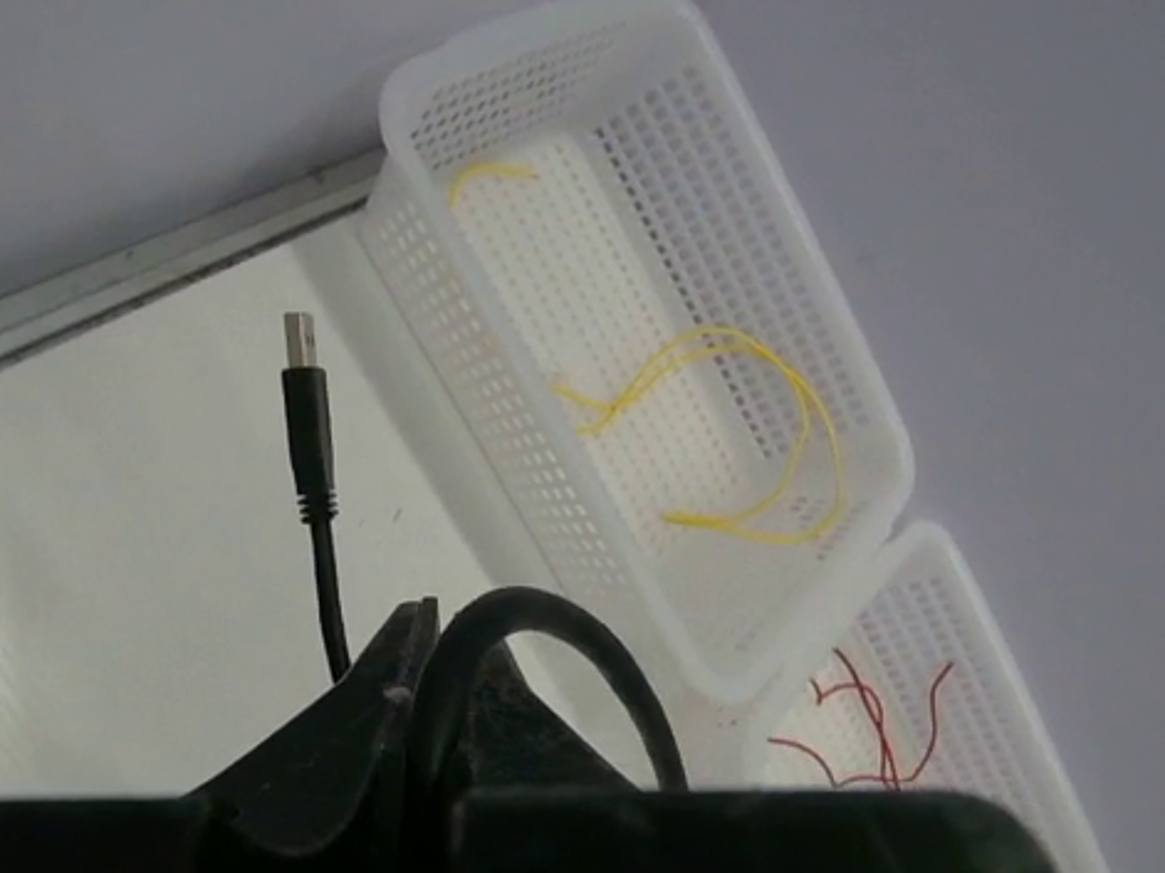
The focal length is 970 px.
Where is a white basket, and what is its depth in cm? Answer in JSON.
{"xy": [656, 226], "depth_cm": 63.4}
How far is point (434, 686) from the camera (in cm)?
10.7
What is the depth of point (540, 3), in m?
0.489
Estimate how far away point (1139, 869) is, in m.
0.690
